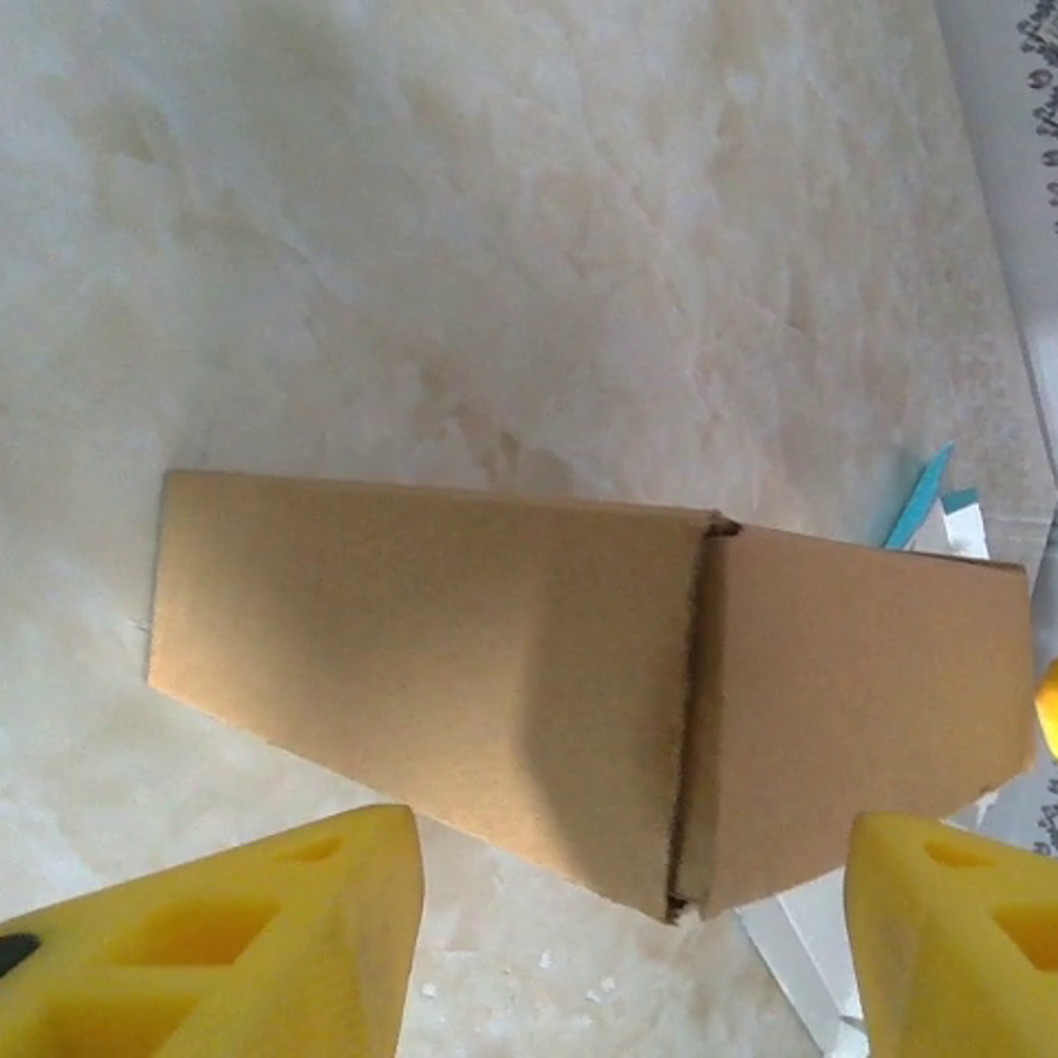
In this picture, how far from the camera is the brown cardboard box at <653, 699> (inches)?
4.3 in

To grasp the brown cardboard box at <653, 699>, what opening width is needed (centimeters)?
5.1 cm

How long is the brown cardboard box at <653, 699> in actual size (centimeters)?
21.1 cm

